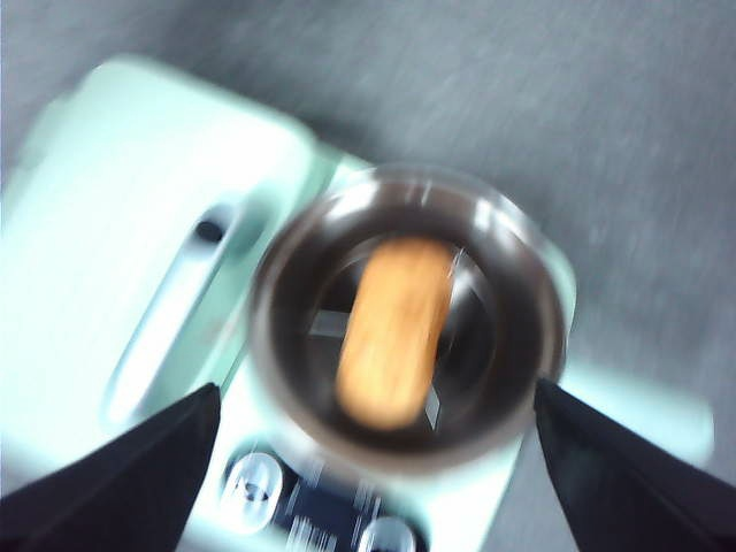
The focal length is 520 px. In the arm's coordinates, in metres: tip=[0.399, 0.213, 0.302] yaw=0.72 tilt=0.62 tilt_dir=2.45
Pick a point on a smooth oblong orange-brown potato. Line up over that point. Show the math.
Smooth oblong orange-brown potato: at (393, 329)
Going straight down, the gripper lands at: (408, 401)
Offset right in the picture: about -0.006 m
Offset up in the picture: about 0.033 m
Picture right, in the arm's axes = (cos(yaw), sin(yaw)) = (cos(0.72), sin(0.72)) = (0.752, 0.659)
Picture up, in the arm's axes = (-sin(yaw), cos(yaw)) = (-0.659, 0.752)
Move = offset right * picture right + offset up * picture up = -0.006 * (0.752, 0.659) + 0.033 * (-0.659, 0.752) = (-0.026, 0.021) m
New position = tip + move = (0.399, 0.213) + (-0.026, 0.021) = (0.373, 0.234) m
Distance to move = sqrt((-0.026)^2 + 0.021^2) = 0.033 m
Lined up already (within 0.02 m)? 0.033 >= 0.02, so no
